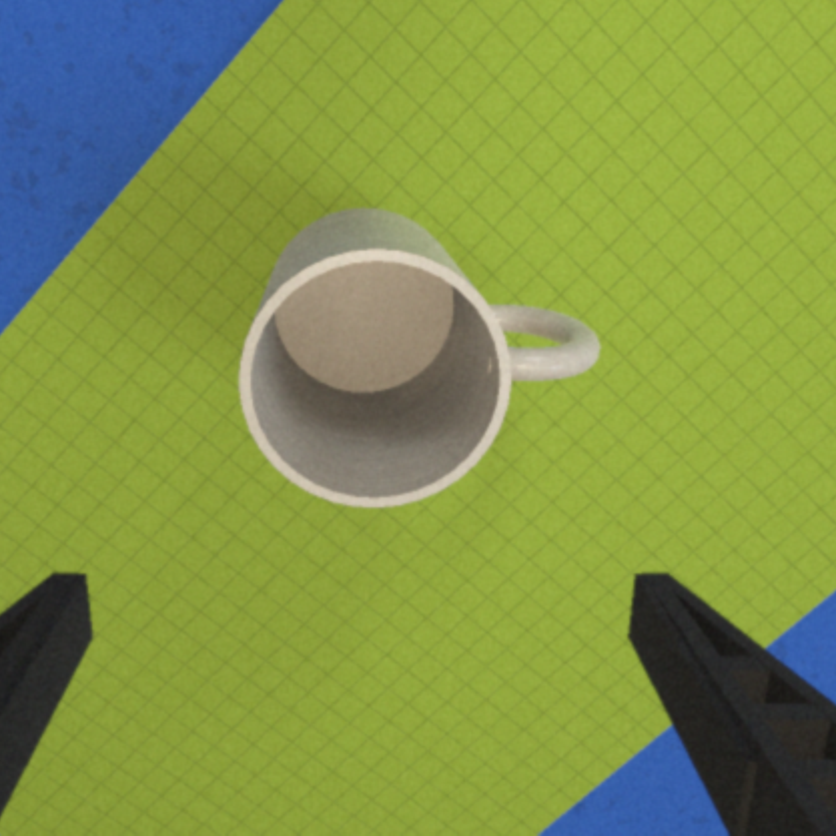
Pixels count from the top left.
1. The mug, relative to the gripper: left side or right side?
right
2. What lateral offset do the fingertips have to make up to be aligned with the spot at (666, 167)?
right by 11.5cm
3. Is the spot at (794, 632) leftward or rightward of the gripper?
right
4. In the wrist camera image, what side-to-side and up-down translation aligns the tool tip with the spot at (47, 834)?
left by 15.0cm, then down by 25.7cm
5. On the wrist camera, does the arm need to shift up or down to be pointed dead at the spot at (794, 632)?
down
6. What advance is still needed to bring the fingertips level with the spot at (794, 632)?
approximately 21.2cm
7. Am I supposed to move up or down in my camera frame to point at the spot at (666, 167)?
up
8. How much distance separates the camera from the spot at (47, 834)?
approximately 38.3cm
